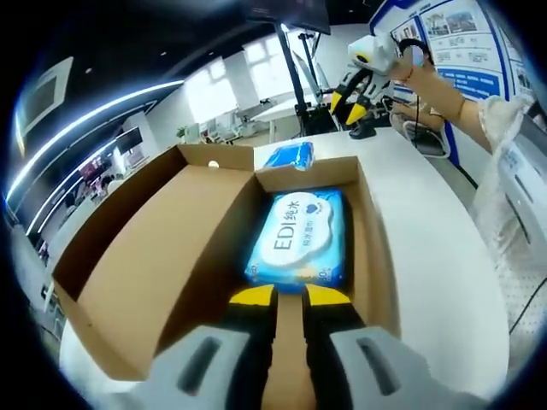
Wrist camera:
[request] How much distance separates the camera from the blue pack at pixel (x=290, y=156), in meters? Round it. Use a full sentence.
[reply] In camera coordinates, the blue pack at pixel (x=290, y=156) has a depth of 0.37 m.
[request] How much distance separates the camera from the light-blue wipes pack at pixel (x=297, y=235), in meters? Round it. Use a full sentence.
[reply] In camera coordinates, the light-blue wipes pack at pixel (x=297, y=235) has a depth of 0.19 m.
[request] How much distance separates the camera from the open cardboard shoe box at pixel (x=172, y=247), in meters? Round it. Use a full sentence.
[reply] In camera coordinates, the open cardboard shoe box at pixel (x=172, y=247) has a depth of 0.15 m.
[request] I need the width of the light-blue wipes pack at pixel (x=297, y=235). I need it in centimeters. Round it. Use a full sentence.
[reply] In reality, the light-blue wipes pack at pixel (x=297, y=235) is 10 cm wide.
